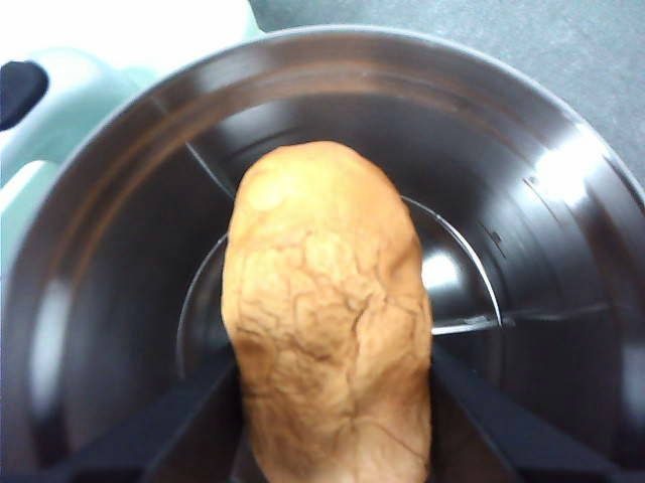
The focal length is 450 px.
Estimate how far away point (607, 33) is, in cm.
26.4
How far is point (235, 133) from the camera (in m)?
0.135
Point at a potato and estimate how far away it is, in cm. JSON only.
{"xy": [329, 313], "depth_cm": 8.9}
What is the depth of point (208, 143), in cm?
13.4
